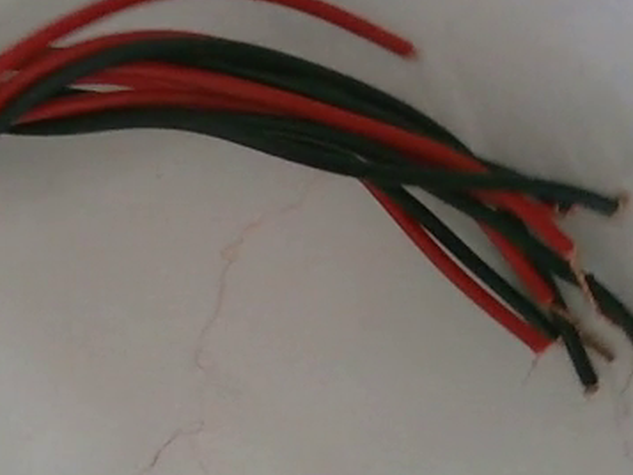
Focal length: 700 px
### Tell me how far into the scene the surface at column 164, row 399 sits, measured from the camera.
17 centimeters.

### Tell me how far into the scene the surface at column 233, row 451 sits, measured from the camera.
17 centimeters.

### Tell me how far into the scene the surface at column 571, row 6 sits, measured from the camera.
13 centimeters.

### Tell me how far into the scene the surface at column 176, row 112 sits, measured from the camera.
14 centimeters.

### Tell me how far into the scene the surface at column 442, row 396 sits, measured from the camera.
15 centimeters.

